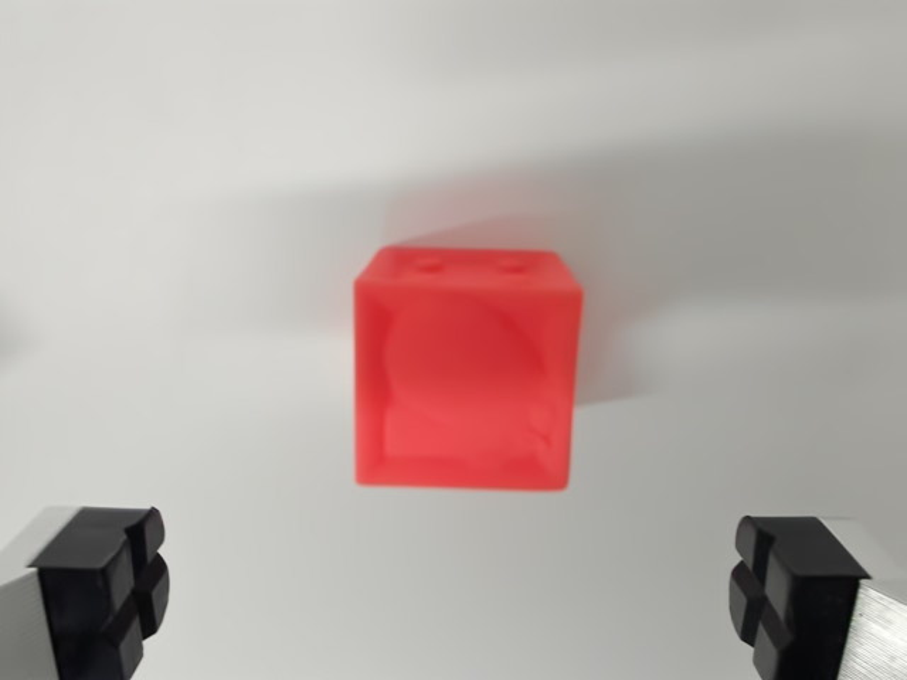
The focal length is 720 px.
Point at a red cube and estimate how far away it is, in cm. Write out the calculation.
Location: (468, 333)
Endpoints: (357, 365), (575, 371)
Span in pixels = √((575 − 357)² + (371 − 365)²) = 218 px
Actual span ≈ 5.2 cm
Depth = focal length × actual span ÷ span in pixels = 720 × 5.2 ÷ 218 = 17.2 cm
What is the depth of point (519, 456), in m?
0.179
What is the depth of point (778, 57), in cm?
19.9
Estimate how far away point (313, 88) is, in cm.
20.3
